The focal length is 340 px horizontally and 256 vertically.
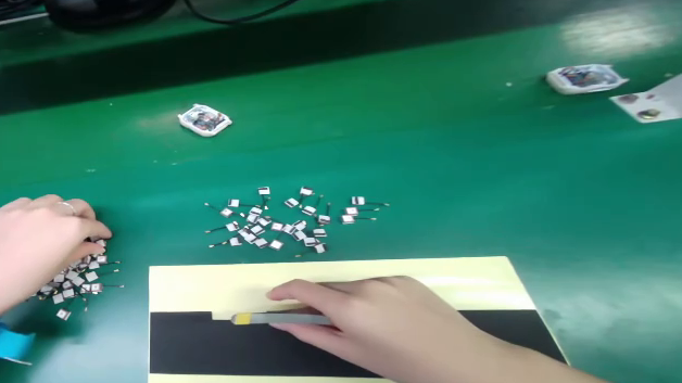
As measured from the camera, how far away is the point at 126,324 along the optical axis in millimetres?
211

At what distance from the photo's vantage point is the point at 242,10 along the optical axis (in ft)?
1.471

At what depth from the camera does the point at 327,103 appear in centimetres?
39.2

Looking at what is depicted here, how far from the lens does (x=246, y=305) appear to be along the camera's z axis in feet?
0.804

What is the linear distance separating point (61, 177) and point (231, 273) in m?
0.212

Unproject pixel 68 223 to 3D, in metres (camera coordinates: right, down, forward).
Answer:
(-0.156, 0.026, 0.163)

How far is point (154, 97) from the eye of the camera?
351 millimetres

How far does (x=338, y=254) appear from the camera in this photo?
0.964ft

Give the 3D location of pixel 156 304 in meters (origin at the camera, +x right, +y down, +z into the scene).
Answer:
(-0.127, 0.115, 0.226)

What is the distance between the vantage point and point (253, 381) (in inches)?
8.76

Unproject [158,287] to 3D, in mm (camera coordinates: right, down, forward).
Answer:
(-130, 101, 234)

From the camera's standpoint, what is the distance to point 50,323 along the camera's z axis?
0.620 ft

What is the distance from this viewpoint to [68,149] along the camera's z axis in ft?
0.918
